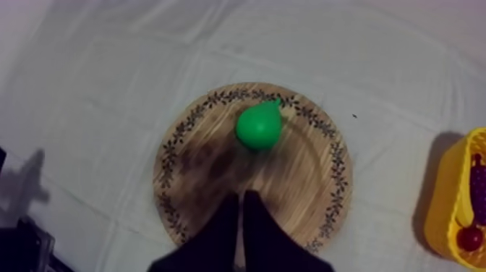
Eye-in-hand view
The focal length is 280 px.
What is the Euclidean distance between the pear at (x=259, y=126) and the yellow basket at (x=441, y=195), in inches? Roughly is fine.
12 in

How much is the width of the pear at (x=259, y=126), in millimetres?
Something like 70 mm.

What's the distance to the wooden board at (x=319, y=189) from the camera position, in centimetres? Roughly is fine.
Roughly 42 cm from the viewpoint.

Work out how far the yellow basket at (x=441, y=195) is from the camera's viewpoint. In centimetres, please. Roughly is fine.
Looks like 36 cm.

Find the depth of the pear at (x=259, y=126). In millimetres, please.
383 mm.

